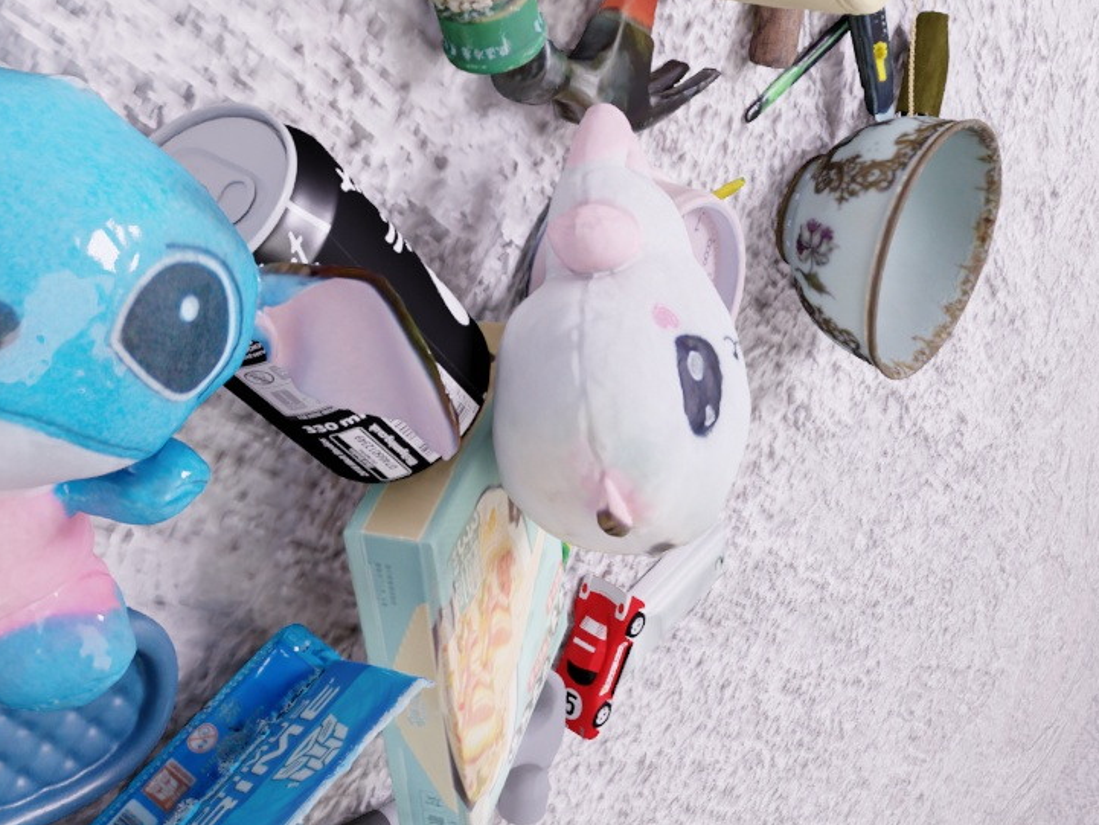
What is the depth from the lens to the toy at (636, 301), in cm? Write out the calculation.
Edge pixels: (622, 115), (542, 527)
True size parallel to the image plane: about 16.8 cm
Size in the image = sqrt((622 - 542)^2 + (527 - 115)^2) = 420 px
Focal length: about 1400 px
Depth = focal length * true size / size in the image = 1400 * 16.8 / 420 = 56.0 cm
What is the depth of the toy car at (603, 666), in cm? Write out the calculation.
Edge pixels: (617, 587), (573, 731)
True size parallel to the image plane: about 8.6 cm
Size in the image = sqrt((617 - 573)^2 + (731 - 587)^2) = 151 px
Depth = focal length * true size / size in the image = 1400 * 8.6 / 151 = 79.7 cm
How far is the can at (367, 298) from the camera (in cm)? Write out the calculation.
Edge pixels: (157, 130), (444, 458)
True size parallel to the image plane: about 15.3 cm
Size in the image = sqrt((444 - 157)^2 + (458 - 130)^2) = 436 px
Depth = focal length * true size / size in the image = 1400 * 15.3 / 436 = 49.1 cm
